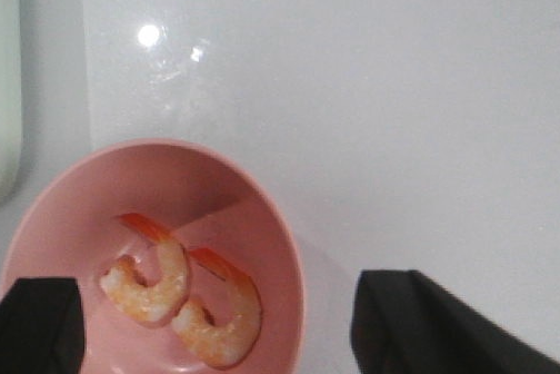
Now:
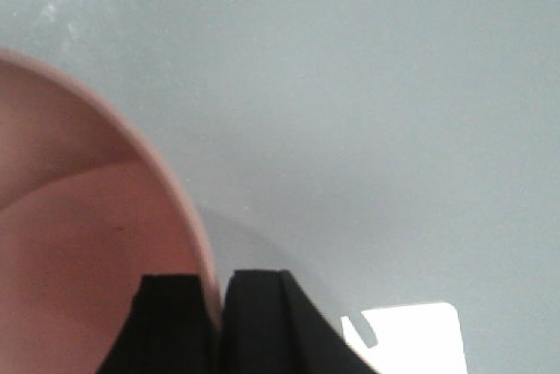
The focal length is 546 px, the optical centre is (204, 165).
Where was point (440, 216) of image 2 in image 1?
[480, 211]
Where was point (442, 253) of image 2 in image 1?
[483, 240]
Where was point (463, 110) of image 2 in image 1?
[497, 128]
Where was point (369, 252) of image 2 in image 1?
[422, 239]
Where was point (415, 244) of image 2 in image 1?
[459, 233]
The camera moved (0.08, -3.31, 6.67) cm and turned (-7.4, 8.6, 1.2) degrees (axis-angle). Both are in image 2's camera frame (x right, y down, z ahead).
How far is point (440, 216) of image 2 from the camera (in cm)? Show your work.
Same point in image 1: (480, 211)
Lens distortion: small
Corrected for the turn = (480, 211) rotated by (7.4, -8.6, -1.2) degrees = (383, 135)
Disparity in y = 135 - 216 = -81 px
Pixels from centre = 135 - 165 = -30 px
Depth = (focal length × move down - pixels from centre × move ahead) / disparity = (546 × (-3.31) - (-30) × 6.67) / (-81) = (-1807.26 - (-200.1)) / (-81) = -1607.16 / (-81) = 19.8 cm
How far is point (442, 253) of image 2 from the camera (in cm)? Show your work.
Same point in image 1: (483, 240)
Lens distortion: small
Corrected for the turn = (483, 240) rotated by (7.4, -8.6, -1.2) degrees = (385, 162)
Disparity in y = 162 - 253 = -91 px
Pixels from centre = 162 - 165 = -3 px
Depth = (focal length × move down - pixels from centre × move ahead) / disparity = (546 × (-3.31) - (-3) × 6.67) / (-91) = (-1807.26 - (-20.01)) / (-91) = -1787.25 / (-91) = 19.6 cm
